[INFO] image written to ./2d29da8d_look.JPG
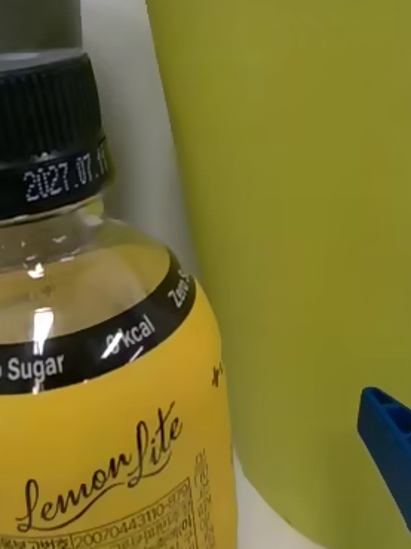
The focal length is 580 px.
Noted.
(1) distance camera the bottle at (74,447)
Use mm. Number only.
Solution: 87
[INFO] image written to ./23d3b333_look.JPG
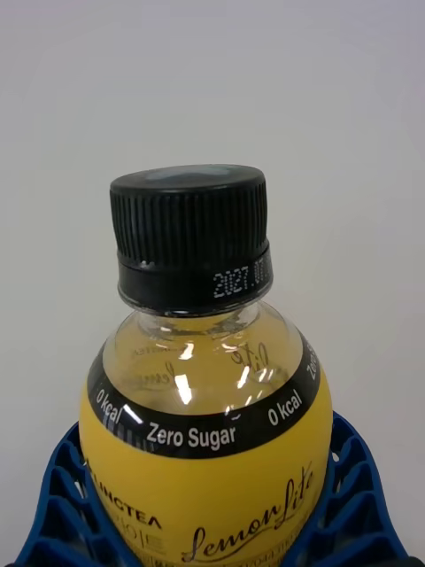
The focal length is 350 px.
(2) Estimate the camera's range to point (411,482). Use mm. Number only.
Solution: 207
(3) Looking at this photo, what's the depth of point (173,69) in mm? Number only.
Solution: 255
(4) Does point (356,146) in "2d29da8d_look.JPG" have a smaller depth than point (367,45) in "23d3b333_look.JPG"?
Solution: Yes.
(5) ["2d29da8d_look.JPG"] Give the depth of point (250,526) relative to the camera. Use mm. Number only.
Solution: 259
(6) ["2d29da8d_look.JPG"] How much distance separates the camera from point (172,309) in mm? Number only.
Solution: 100
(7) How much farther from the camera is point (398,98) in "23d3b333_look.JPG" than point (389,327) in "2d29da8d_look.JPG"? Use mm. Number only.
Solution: 76
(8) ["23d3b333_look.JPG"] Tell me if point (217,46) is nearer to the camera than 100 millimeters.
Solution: No.
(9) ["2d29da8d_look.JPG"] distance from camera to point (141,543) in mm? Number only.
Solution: 100
